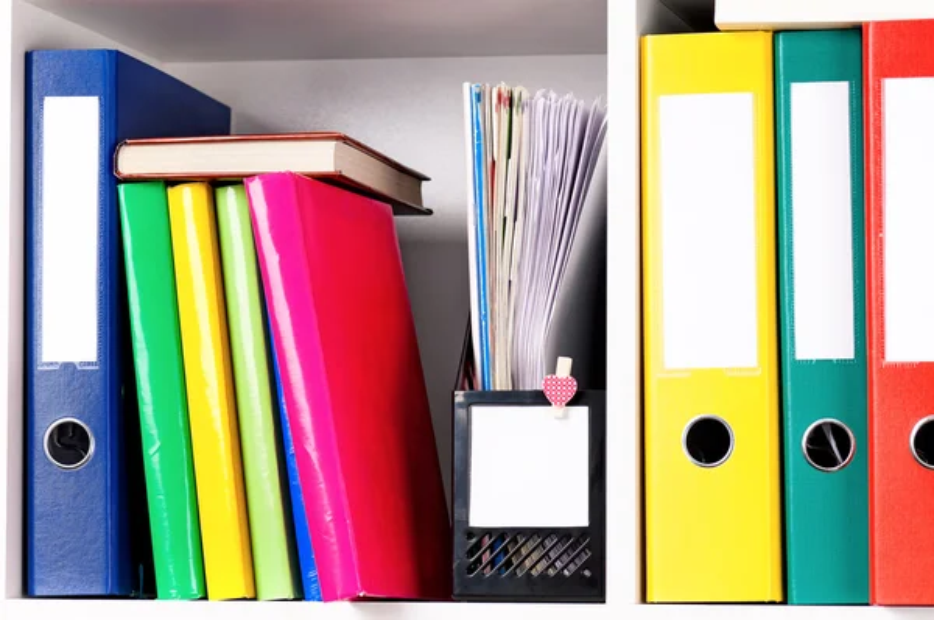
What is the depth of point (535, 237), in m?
1.264
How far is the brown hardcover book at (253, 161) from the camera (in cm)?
125.6
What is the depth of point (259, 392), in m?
1.241
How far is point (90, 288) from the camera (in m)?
1.265
